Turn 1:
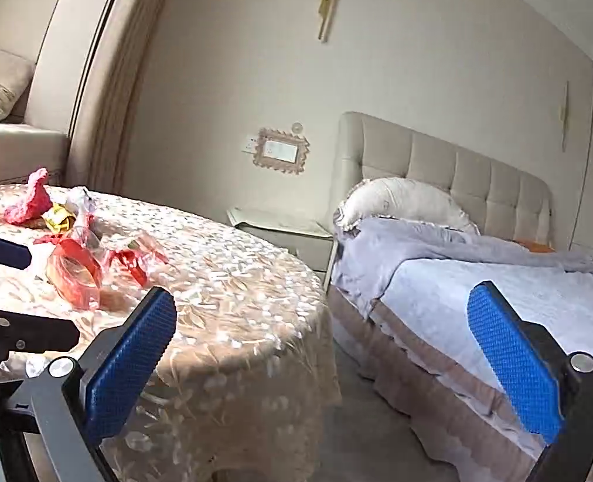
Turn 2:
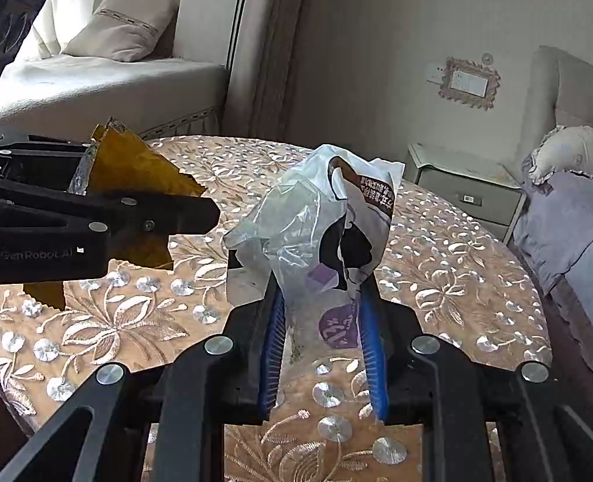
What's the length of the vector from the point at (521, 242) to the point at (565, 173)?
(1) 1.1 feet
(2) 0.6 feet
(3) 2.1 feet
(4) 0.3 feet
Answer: (1) 1.1 feet
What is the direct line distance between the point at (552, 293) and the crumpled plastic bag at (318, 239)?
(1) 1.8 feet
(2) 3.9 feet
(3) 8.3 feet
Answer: (2) 3.9 feet
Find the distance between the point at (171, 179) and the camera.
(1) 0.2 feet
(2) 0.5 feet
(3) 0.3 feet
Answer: (2) 0.5 feet
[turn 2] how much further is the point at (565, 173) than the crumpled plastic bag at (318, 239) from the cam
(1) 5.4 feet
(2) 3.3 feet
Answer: (2) 3.3 feet
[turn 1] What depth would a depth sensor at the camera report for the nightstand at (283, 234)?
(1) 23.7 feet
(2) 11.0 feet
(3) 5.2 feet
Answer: (3) 5.2 feet
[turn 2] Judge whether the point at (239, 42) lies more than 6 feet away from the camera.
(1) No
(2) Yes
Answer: (1) No
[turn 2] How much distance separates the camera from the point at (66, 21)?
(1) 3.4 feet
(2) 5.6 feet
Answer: (1) 3.4 feet
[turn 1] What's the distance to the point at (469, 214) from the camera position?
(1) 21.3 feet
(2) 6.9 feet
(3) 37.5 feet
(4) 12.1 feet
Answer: (2) 6.9 feet
